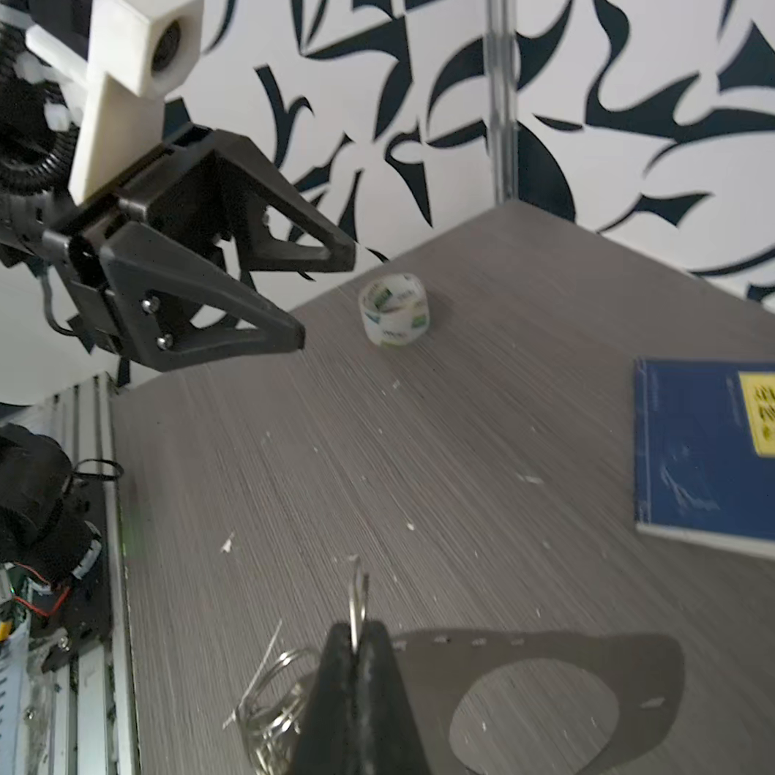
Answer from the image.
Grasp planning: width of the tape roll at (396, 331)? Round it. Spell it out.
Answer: eight centimetres
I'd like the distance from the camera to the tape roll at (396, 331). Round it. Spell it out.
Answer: sixty-two centimetres
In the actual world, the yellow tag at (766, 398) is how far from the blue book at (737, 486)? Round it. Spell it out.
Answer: ten centimetres
